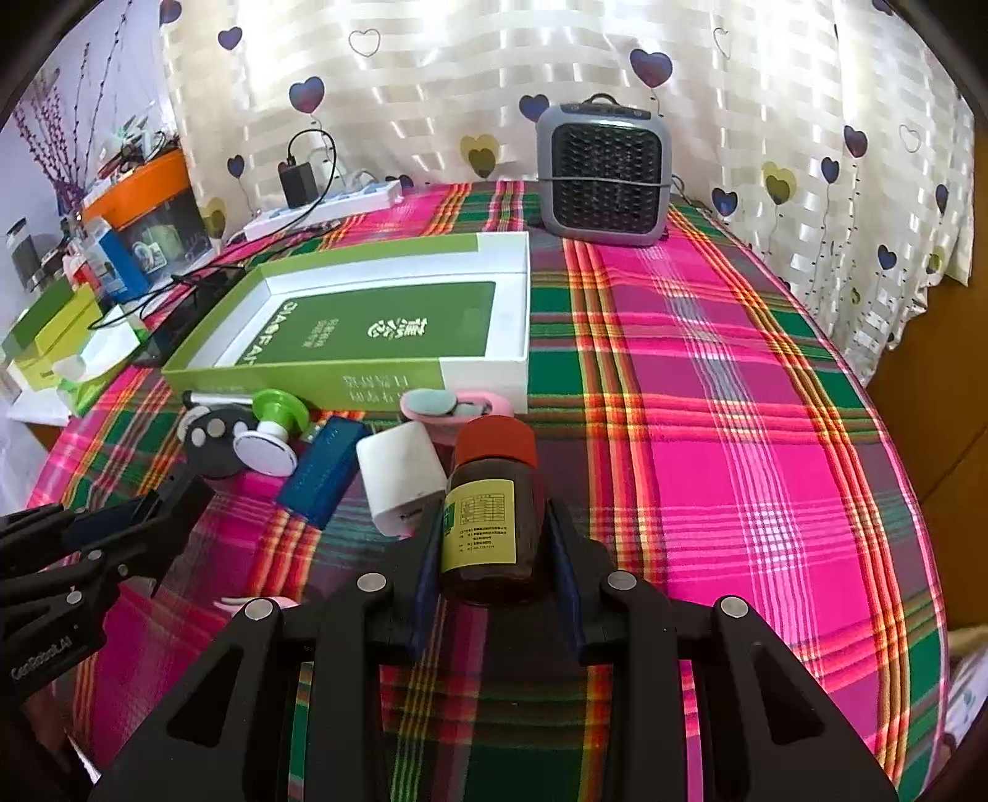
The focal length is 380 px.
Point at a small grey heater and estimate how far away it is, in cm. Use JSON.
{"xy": [605, 157], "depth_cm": 25.1}
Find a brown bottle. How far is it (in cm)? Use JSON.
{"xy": [495, 549], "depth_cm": 8.9}
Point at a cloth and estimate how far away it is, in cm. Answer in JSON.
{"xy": [708, 438], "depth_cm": 16.3}
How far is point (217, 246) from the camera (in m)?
0.475
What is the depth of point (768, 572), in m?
0.115
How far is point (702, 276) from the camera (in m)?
0.272
